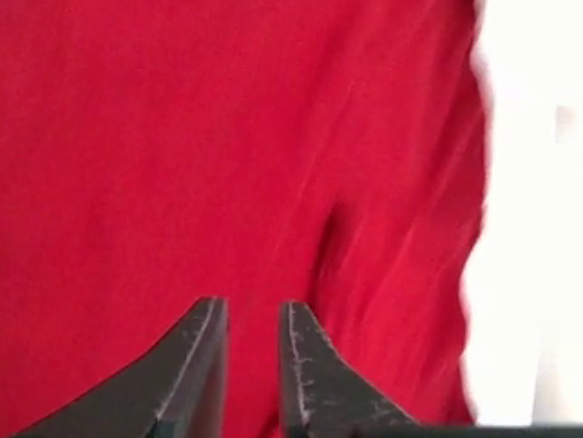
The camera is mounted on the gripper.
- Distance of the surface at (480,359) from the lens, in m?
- 0.603 m
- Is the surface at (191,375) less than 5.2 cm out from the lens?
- no
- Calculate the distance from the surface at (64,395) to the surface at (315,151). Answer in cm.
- 18.2 cm
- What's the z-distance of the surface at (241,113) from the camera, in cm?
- 31.9 cm
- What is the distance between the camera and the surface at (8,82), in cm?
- 22.2 cm
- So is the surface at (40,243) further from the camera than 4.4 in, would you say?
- yes
